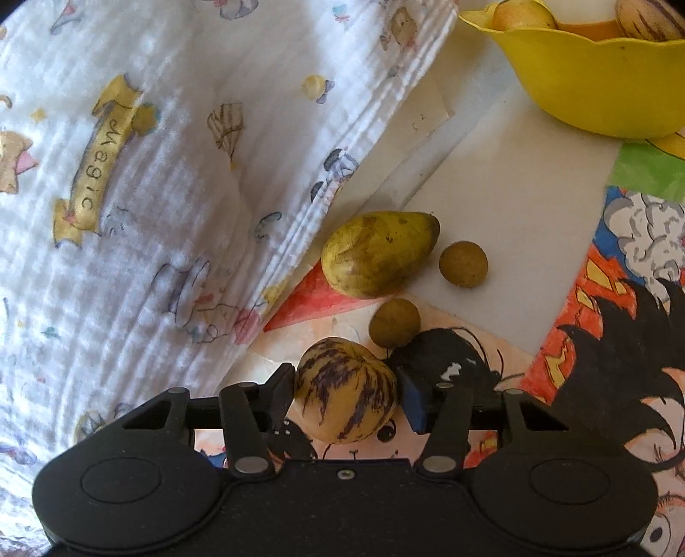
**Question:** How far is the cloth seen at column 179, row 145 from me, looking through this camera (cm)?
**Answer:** about 10.9 centimetres

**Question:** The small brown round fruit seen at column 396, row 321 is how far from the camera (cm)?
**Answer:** about 17.1 centimetres

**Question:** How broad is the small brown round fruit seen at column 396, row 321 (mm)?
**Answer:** about 30 millimetres

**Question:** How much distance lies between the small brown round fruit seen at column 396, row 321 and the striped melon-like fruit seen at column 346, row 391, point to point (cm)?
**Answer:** about 6.5 centimetres

